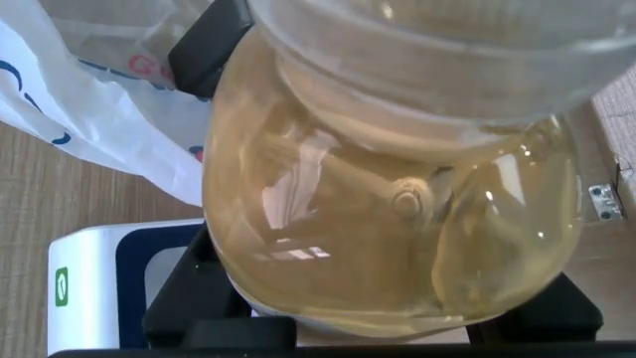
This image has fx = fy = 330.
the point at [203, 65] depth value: 223 millimetres
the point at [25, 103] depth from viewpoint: 97 millimetres
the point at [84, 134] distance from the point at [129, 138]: 13 millimetres
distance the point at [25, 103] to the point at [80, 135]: 17 millimetres
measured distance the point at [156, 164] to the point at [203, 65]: 134 millimetres
